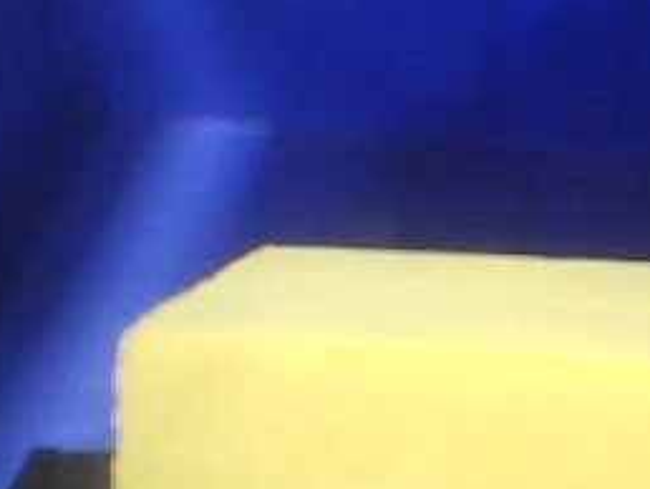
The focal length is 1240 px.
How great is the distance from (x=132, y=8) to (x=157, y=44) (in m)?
0.022

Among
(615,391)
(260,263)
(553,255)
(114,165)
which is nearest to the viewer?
(615,391)

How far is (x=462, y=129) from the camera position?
63.8cm

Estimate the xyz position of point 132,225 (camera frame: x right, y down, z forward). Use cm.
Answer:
(-8.9, -0.9, 59.9)

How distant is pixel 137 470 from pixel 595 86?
554 millimetres

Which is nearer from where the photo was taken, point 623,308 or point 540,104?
point 623,308

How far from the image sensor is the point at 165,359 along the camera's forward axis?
8.2 centimetres

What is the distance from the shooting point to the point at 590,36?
59.6cm

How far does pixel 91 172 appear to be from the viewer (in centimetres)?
63.6

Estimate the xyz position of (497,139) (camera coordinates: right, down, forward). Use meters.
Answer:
(0.088, -0.054, 0.635)

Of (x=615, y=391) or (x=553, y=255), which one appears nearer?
(x=615, y=391)

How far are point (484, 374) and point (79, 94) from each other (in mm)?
603

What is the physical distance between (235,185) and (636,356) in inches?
21.48

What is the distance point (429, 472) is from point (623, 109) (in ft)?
1.822

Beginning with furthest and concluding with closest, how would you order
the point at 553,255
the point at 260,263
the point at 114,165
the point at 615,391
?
the point at 114,165
the point at 553,255
the point at 260,263
the point at 615,391

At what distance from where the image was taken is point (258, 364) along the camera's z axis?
8.1 cm

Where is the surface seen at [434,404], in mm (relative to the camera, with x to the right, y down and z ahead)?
(7, 10, 80)

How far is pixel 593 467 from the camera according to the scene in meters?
0.080

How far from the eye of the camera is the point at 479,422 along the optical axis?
0.263ft

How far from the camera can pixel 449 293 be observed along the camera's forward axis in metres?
0.096

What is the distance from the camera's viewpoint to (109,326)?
0.547 m

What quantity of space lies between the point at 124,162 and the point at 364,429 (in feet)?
1.873

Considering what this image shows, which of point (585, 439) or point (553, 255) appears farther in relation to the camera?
point (553, 255)
